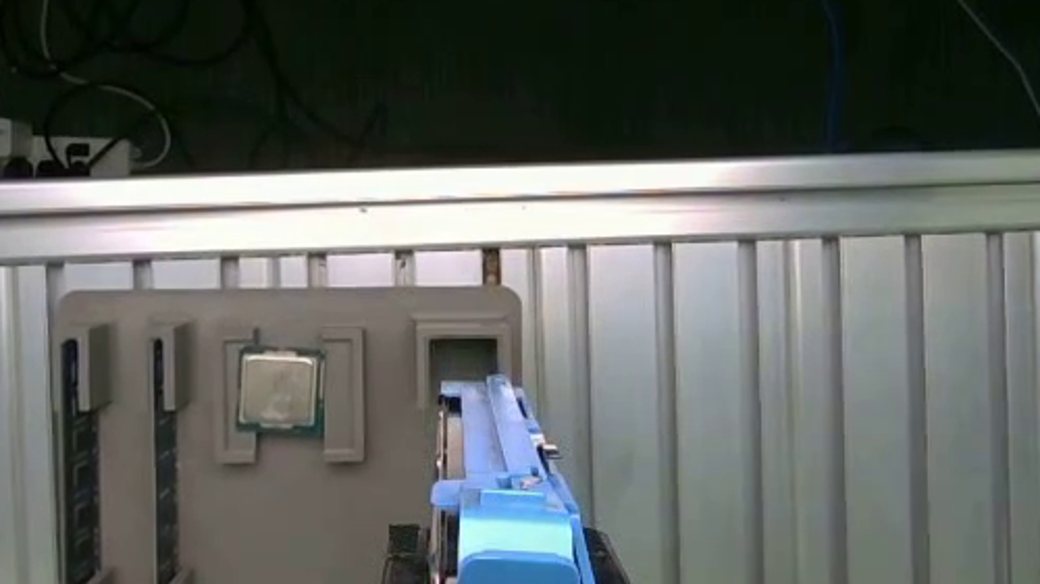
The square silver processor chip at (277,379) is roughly 34 millimeters across.
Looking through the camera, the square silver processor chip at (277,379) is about 355 millimeters away.
